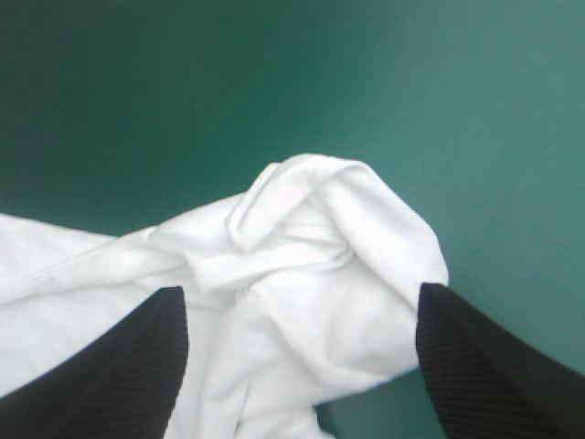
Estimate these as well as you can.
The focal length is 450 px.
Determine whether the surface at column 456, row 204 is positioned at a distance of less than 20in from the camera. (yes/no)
Yes.
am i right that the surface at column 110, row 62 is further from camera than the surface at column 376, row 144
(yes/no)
Yes.
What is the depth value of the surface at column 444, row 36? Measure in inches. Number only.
10.2
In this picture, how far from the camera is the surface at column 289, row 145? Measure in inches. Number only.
10.7
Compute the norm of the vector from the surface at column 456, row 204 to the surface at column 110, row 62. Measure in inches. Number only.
9.7
